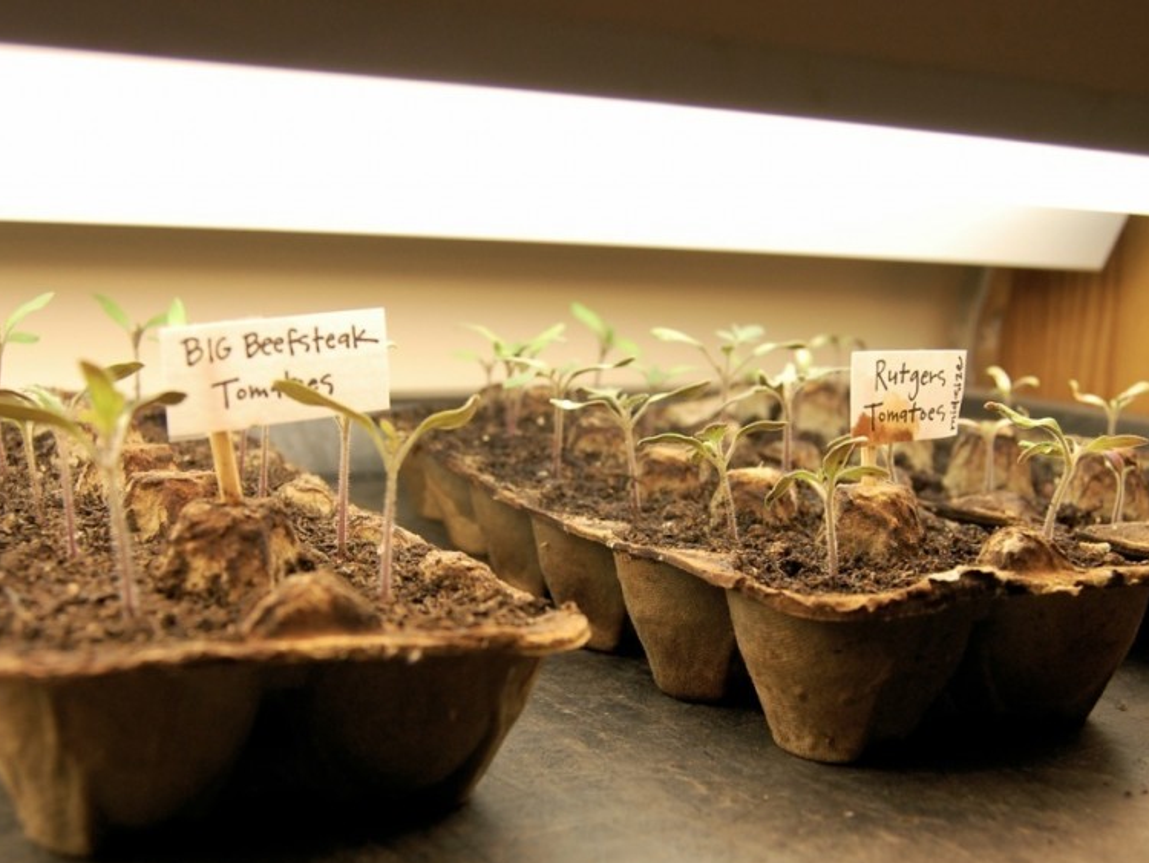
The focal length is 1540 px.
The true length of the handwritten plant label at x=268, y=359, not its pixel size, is 4.5 cm.
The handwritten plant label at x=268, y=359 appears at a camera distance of 31.1 cm.
